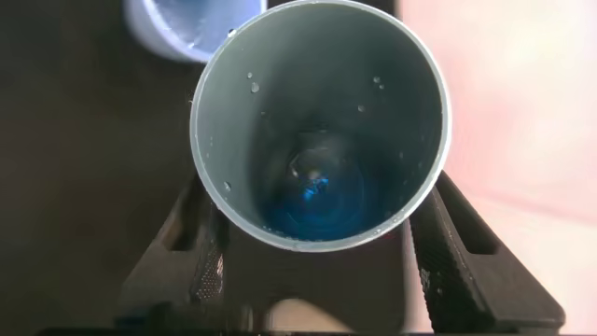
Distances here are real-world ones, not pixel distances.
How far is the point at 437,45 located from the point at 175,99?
1.342ft

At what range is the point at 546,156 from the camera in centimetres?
47.5

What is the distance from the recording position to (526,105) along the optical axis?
0.47 metres

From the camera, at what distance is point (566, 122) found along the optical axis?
0.47 m

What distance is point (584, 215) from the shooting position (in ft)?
1.57

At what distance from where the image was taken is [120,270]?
0.28 m

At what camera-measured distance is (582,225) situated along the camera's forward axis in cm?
48.0

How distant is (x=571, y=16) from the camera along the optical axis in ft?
1.49

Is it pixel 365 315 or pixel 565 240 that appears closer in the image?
pixel 565 240

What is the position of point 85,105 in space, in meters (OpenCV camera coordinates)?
(-0.165, -0.052, 0.235)

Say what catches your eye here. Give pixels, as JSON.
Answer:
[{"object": "teal-green cup", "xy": [317, 121]}]

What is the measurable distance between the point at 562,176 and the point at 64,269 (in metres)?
0.66

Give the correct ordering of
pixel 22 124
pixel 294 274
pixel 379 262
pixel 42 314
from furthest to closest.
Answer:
pixel 379 262, pixel 294 274, pixel 42 314, pixel 22 124

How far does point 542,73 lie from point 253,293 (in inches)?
21.30

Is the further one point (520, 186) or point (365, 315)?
point (365, 315)

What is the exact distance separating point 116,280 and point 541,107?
24.30 inches

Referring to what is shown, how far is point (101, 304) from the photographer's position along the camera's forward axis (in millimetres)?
275

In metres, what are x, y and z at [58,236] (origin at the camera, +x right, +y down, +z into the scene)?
(-0.193, 0.053, 0.243)
